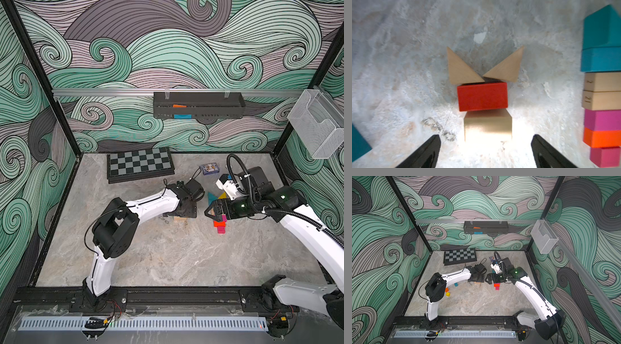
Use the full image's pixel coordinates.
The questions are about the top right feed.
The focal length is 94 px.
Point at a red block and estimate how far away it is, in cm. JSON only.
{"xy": [482, 95], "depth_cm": 11.2}
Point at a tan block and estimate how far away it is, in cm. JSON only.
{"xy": [487, 125], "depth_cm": 11.7}
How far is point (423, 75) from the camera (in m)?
0.136
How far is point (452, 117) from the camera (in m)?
0.142
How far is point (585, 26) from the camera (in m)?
0.129
